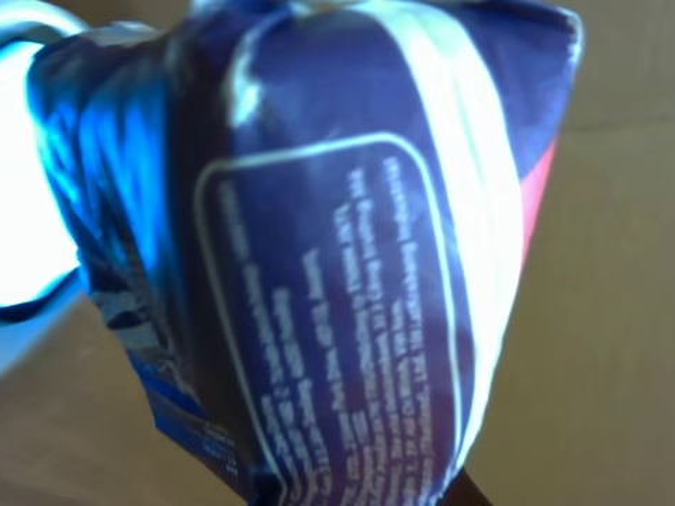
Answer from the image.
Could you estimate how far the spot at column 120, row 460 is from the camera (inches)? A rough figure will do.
about 10 inches
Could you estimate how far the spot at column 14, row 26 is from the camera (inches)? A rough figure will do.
about 6 inches
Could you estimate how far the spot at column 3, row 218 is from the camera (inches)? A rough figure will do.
about 6 inches
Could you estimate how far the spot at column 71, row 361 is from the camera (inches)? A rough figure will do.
about 10 inches
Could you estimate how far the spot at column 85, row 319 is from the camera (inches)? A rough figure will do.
about 10 inches
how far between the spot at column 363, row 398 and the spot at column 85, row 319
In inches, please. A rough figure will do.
about 9 inches
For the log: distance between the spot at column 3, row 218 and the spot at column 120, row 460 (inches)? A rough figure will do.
about 7 inches
